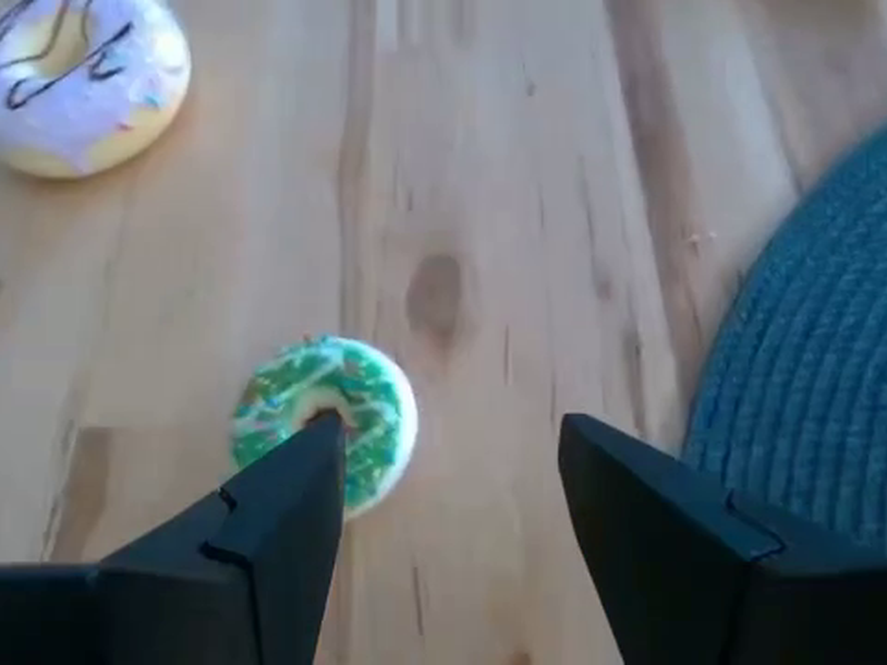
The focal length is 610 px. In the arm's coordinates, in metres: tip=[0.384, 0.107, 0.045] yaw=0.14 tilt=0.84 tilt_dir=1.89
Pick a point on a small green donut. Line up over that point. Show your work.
Small green donut: pixel (331, 372)
Where the gripper would land: (489, 501)
Error right in the image ≈ -0.038 m
Error up in the image ≈ 0.031 m
Image right, in the arm's axes = (cos(yaw), sin(yaw)) = (cos(0.14), sin(0.14)) = (0.990, 0.140)
Image up, in the arm's axes = (-sin(yaw), cos(yaw)) = (-0.140, 0.990)
Move = error right · image right + error up · image up = -0.038 · (0.990, 0.140) + 0.031 · (-0.140, 0.990) = (-0.042, 0.025) m
Goal = tip + move = (0.384, 0.107) + (-0.042, 0.025) = (0.342, 0.132) m
Length of the move = √((-0.042)² + 0.025²) = 0.049 m
Lined up before moving (within 0.02 m)? 0.049 ≥ 0.02, so no
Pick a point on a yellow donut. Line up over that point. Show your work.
Yellow donut: pixel (76, 84)
Where the gripper would land: (489, 501)
Error right in the image ≈ -0.130 m
Error up in the image ≈ 0.137 m
Image right, in the arm's axes = (cos(yaw), sin(yaw)) = (cos(0.14), sin(0.14)) = (0.990, 0.140)
Image up, in the arm's axes = (-sin(yaw), cos(yaw)) = (-0.140, 0.990)
Move = error right · image right + error up · image up = -0.130 · (0.990, 0.140) + 0.137 · (-0.140, 0.990) = (-0.148, 0.117) m
Goal = tip + move = (0.384, 0.107) + (-0.148, 0.117) = (0.236, 0.224) m
Length of the move = √((-0.148)² + 0.117²) = 0.189 m
Lined up before moving (within 0.02 m)? 0.189 ≥ 0.02, so no
